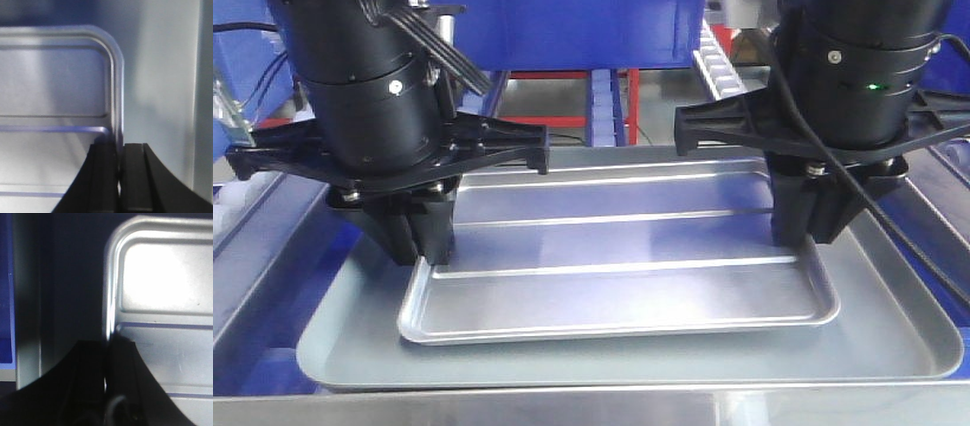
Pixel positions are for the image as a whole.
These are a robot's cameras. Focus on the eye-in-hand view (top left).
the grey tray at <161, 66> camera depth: 0.153 m.
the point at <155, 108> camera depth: 0.161 m.
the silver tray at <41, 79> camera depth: 0.115 m.
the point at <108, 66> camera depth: 0.108 m.
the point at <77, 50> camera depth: 0.109 m.
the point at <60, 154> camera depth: 0.130 m.
